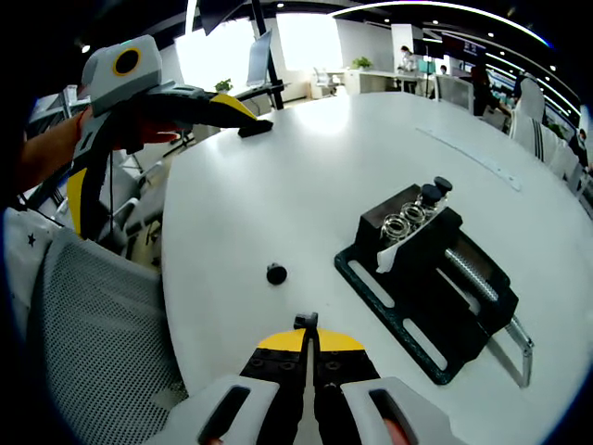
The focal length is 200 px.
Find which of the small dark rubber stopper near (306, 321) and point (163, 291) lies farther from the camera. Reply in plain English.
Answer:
Looking at the small dark rubber stopper near (306, 321) and point (163, 291), the one further back is point (163, 291).
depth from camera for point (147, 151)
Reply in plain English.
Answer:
The camera is separated from point (147, 151) by 2538 mm.
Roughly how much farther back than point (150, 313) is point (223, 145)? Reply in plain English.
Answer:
The depth of point (223, 145) exceeds that of point (150, 313) by 285 mm.
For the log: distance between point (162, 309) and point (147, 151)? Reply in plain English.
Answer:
Point (162, 309) and point (147, 151) are 4043 mm apart.
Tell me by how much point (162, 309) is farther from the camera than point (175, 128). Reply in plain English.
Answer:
Along the viewing axis, point (162, 309) lies beyond point (175, 128) by 34 mm.
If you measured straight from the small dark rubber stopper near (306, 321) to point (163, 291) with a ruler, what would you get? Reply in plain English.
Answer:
As the crow flies, the small dark rubber stopper near (306, 321) to point (163, 291) is 192 mm.
